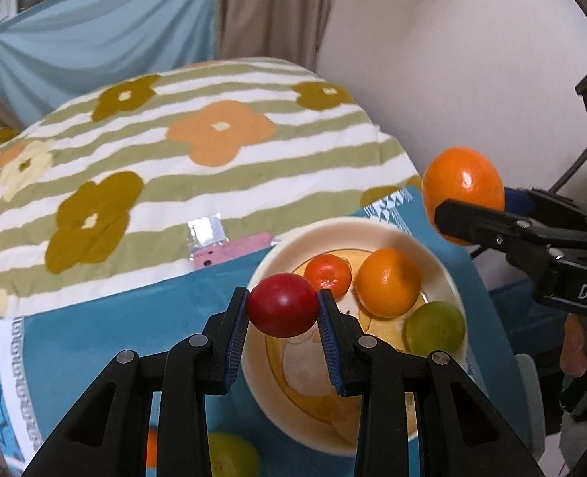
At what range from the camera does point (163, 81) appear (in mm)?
670

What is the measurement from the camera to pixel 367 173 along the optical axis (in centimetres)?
56.6

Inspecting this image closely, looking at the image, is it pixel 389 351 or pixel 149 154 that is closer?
pixel 389 351

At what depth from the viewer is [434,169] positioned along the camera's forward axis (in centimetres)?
11.6

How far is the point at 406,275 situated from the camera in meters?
0.178

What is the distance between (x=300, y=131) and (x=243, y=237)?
0.357 m

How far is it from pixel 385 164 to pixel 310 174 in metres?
0.207

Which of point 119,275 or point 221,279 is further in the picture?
point 119,275

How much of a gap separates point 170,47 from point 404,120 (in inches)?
45.55

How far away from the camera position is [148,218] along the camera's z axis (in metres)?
0.419

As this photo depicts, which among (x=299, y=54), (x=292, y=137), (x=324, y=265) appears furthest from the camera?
(x=299, y=54)

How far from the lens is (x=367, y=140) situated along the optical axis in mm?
616

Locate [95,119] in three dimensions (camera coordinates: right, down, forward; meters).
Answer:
(-0.670, -0.399, 0.565)

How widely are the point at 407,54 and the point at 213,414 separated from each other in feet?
3.316

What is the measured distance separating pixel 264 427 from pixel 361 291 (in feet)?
0.437

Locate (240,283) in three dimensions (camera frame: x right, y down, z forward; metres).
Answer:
(-0.046, 0.039, 0.211)

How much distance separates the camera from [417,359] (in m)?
0.071

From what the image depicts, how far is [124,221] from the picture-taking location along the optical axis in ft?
1.330

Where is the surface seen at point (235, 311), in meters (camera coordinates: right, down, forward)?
(-0.023, 0.030, 0.095)

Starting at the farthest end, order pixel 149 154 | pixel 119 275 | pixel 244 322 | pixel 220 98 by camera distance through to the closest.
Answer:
pixel 220 98 > pixel 149 154 > pixel 119 275 > pixel 244 322

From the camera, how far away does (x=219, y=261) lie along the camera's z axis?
0.408 meters

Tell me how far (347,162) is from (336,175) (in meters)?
0.058

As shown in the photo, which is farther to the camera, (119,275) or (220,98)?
(220,98)
